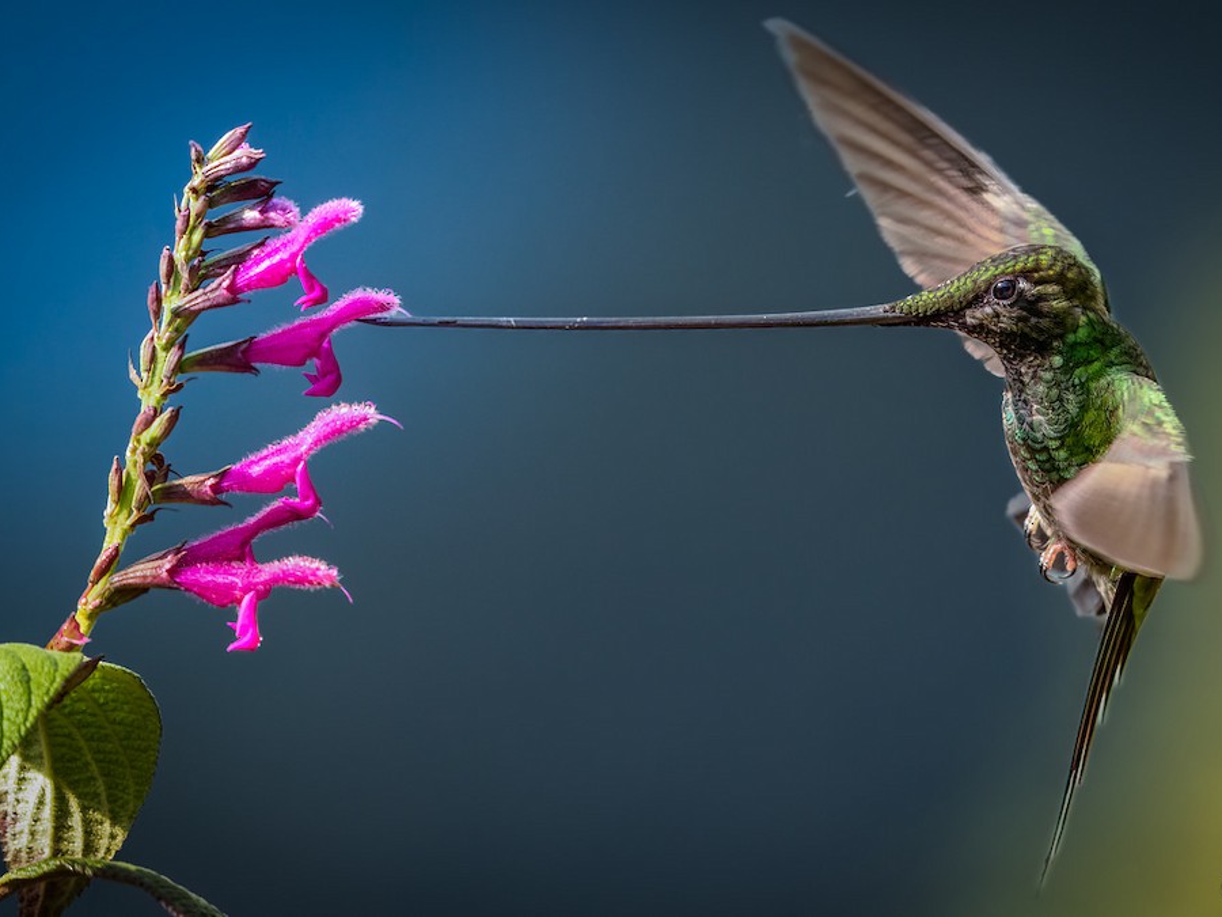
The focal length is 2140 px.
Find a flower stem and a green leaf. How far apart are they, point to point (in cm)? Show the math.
Flower stem: at (151, 406), depth ≈ 34.2 cm
Green leaf: at (76, 780), depth ≈ 34.4 cm
Difference in the image plane ≈ 6.1 cm
Depth difference = 34.4 − 34.2 = 0.2 cm
Distance = √(difference in the image plane² + depth difference²) = √(6.1² + 0.2²) = 6.1 cm
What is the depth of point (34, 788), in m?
0.349
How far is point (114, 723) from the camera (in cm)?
34.0
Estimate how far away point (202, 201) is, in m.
0.343
